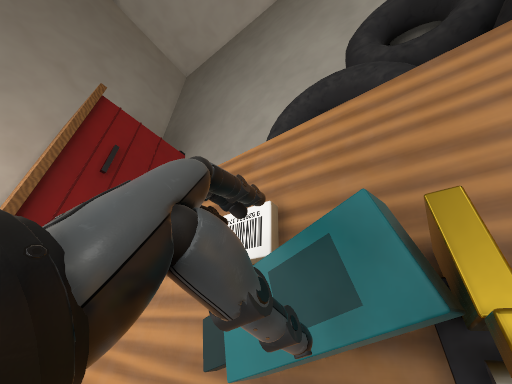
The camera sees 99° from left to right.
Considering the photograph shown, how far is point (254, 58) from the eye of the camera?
2.958 meters

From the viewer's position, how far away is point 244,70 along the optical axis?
296.3 cm

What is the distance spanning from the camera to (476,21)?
1028 millimetres

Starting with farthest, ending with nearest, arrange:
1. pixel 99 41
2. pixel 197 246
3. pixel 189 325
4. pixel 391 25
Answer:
pixel 99 41 → pixel 391 25 → pixel 189 325 → pixel 197 246

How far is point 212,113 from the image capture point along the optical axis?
2.902 meters

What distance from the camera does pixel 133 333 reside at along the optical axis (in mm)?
430

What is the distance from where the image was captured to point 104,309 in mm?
53

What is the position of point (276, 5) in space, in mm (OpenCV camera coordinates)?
(322, -2927, 3474)

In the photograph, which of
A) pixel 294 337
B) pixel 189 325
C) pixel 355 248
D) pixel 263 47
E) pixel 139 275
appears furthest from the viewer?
pixel 263 47

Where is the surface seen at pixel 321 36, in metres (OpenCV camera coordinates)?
(0.651, -1.546, 2.201)

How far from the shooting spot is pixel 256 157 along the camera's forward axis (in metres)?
0.468

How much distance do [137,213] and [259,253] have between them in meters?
0.260

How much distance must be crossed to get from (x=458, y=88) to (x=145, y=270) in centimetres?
39.8

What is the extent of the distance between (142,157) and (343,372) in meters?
2.440

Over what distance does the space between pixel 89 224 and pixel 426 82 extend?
1.375 ft

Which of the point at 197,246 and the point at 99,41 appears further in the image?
the point at 99,41

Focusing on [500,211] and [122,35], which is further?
[122,35]

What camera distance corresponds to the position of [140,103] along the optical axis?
349.5 centimetres

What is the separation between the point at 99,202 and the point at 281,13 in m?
4.044

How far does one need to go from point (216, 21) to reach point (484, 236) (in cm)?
485.0

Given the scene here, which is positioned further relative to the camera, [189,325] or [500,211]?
[189,325]

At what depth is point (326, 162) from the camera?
0.352 meters

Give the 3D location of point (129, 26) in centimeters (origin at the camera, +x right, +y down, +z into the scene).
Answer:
(-217.1, -284.0, 379.8)
